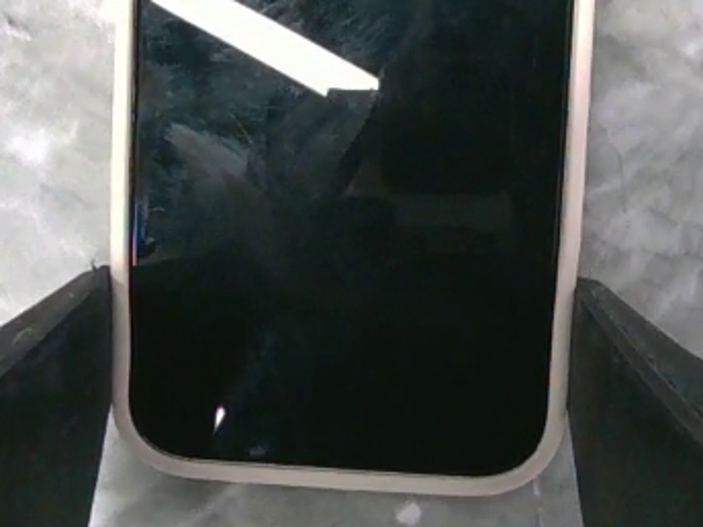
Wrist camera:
Prompt: Checking: how far is the point at [603, 474] from my camera right now? Round it. Reply in plain English.
Response: Looking through the camera, the point at [603, 474] is about 12 cm away.

Prompt: Checking: how far is the point at [583, 282] from my camera right now? Round it. Reply in plain English.
Response: Looking through the camera, the point at [583, 282] is about 15 cm away.

Prompt: Checking: how far is the point at [417, 278] from my camera right now? Round it. Reply in plain English.
Response: Looking through the camera, the point at [417, 278] is about 15 cm away.

Prompt: Checking: how far is the point at [556, 474] from my camera right now? Round it. Reply in plain English.
Response: Looking through the camera, the point at [556, 474] is about 16 cm away.

Prompt: Checking: how far is the point at [642, 33] from my camera right now? Round it. Reply in plain English.
Response: Looking through the camera, the point at [642, 33] is about 15 cm away.

